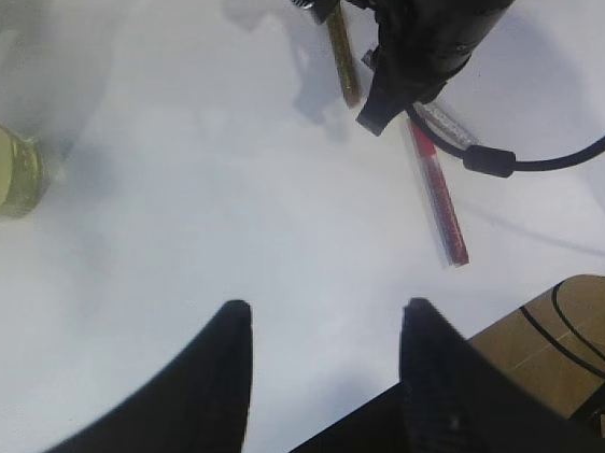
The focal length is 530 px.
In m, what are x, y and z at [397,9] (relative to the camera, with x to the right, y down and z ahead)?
(0.052, -0.118, 0.280)

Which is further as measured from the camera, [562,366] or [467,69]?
[562,366]

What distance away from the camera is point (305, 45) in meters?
0.44

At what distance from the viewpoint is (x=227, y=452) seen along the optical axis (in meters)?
0.10

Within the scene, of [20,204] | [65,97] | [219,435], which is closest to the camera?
[219,435]

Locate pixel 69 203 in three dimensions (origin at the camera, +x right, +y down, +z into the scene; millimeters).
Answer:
(-173, -17, 400)

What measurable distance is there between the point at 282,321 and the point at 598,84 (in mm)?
364

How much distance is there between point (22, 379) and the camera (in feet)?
1.29

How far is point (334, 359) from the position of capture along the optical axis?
0.43 metres

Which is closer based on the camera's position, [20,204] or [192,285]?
[20,204]

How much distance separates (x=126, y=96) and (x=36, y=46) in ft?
0.24

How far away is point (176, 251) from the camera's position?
0.41 metres

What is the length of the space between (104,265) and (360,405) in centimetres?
22.8

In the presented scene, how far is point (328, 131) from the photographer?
43.8 cm

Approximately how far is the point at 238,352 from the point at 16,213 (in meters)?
0.33

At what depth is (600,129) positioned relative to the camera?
484 millimetres

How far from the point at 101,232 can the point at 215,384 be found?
346 mm

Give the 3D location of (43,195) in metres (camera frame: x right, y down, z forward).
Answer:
(-0.190, -0.023, 0.397)

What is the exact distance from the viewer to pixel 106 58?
16.06 inches

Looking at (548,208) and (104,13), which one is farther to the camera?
(548,208)

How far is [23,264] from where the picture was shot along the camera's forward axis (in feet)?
1.29

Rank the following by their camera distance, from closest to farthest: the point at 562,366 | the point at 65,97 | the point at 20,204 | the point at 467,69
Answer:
the point at 20,204 → the point at 65,97 → the point at 467,69 → the point at 562,366

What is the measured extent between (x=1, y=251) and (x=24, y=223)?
2.4 centimetres
